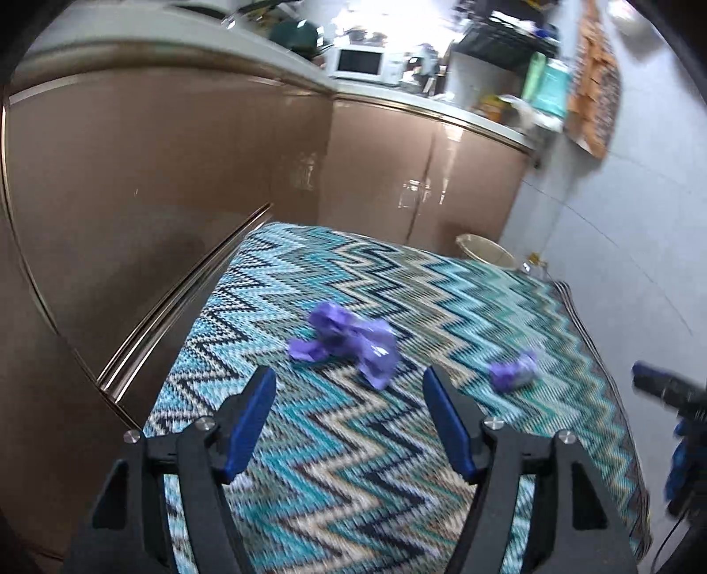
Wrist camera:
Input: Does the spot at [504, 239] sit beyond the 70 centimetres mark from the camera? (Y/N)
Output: Y
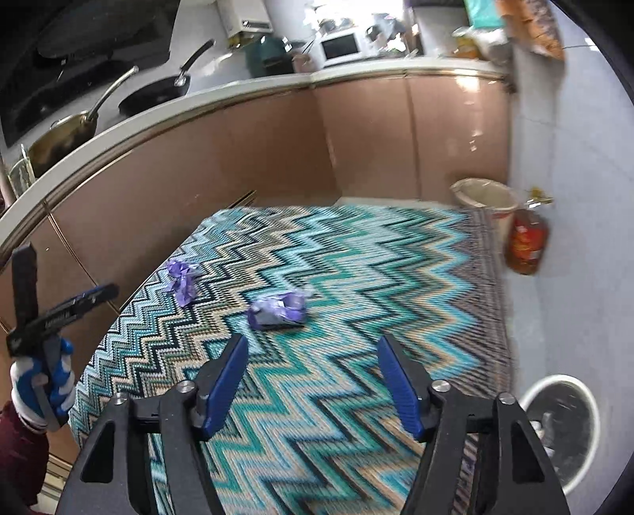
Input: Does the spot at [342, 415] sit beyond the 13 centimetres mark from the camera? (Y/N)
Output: Y
